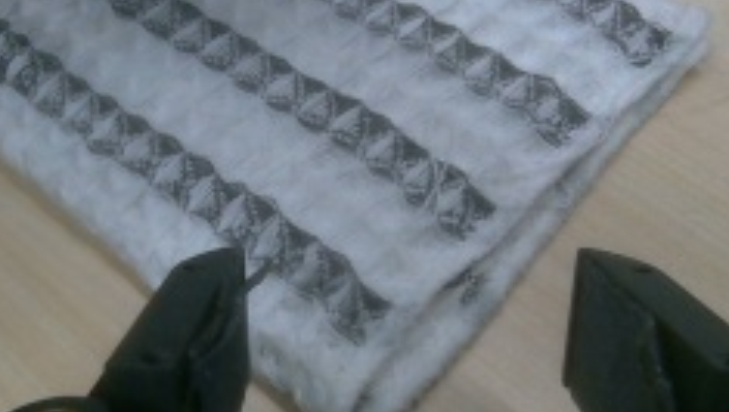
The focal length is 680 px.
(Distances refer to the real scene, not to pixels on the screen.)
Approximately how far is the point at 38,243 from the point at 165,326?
8.8 centimetres

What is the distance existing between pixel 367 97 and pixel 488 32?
3.8 cm

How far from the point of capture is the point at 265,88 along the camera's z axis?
0.168m

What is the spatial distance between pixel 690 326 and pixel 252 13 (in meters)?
0.140

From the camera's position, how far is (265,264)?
14.1 centimetres

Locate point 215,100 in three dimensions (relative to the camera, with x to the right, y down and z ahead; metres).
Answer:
(-0.036, -0.026, 0.166)

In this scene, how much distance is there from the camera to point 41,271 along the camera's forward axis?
0.144 m

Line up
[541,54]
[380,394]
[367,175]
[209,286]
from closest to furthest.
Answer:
1. [209,286]
2. [380,394]
3. [367,175]
4. [541,54]

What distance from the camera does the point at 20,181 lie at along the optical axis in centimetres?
15.6

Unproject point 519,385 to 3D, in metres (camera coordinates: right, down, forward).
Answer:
(0.031, 0.036, 0.132)

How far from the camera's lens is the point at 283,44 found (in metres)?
0.176

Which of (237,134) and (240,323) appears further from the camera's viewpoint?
(237,134)

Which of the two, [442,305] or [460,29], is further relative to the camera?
[460,29]

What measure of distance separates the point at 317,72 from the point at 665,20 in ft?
0.297

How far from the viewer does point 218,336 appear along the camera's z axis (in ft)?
0.256

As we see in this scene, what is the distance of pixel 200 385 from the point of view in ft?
0.229

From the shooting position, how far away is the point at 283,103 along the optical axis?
0.165 metres
